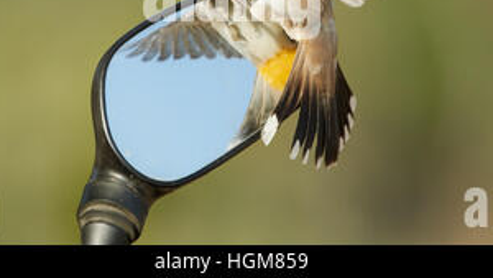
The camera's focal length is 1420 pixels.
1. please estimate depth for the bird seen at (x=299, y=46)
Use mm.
970 millimetres
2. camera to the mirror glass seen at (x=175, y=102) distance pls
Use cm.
93.3 centimetres
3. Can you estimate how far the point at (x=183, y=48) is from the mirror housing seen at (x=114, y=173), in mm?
155 millimetres
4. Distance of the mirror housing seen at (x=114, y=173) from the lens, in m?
0.791 metres
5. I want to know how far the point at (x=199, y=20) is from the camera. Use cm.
92.7 centimetres
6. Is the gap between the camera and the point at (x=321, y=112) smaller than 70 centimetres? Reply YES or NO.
NO
